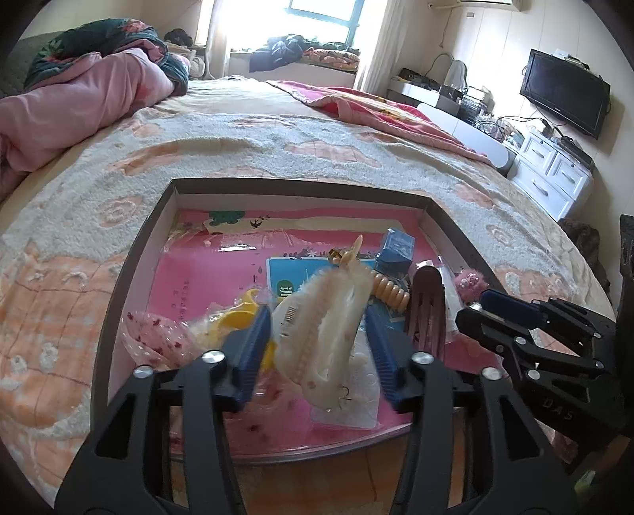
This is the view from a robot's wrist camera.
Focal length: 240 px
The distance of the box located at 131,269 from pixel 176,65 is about 1069 millimetres.
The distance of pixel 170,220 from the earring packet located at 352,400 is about 212 millimetres.
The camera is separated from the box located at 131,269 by 127 millimetres.
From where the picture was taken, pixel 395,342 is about 87 millimetres away.
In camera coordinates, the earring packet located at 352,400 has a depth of 119 millimetres.
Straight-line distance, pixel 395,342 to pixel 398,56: 3169 millimetres.
